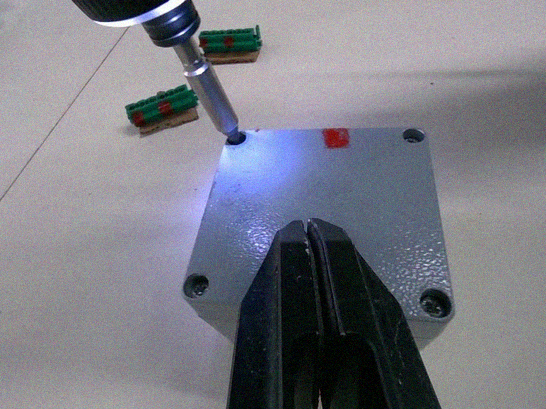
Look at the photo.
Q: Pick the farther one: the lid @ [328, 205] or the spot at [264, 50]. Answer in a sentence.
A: Checking the lid @ [328, 205] against the spot at [264, 50], the farther from the camera turns out to be the spot at [264, 50].
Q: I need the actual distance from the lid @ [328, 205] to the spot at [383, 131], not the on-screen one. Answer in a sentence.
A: The vector from the lid @ [328, 205] to the spot at [383, 131] has a length of 3.9 centimeters.
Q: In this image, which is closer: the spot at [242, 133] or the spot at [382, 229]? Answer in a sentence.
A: In the depth comparison of the spot at [242, 133] and the spot at [382, 229], the closer one is the spot at [382, 229].
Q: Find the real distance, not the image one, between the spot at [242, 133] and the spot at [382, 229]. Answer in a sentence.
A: The direct distance between the spot at [242, 133] and the spot at [382, 229] works out to 6.6 centimeters.
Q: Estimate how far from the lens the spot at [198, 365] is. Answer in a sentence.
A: The camera is separated from the spot at [198, 365] by 13.8 centimeters.
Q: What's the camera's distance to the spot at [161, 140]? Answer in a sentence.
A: Looking through the camera, the spot at [161, 140] is about 22.5 centimeters away.
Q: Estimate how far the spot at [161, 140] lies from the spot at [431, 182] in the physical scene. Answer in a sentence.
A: The vector from the spot at [431, 182] to the spot at [161, 140] has a length of 17.7 centimeters.
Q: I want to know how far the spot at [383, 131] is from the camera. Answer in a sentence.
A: The camera's distance to the spot at [383, 131] comes out to 12.5 centimeters.
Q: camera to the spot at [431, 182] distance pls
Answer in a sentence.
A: The picture puts the spot at [431, 182] at a depth of 11.0 centimeters.
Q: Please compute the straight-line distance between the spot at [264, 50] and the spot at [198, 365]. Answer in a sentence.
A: Measured in 3D, the distance from the spot at [264, 50] to the spot at [198, 365] is 23.2 centimeters.
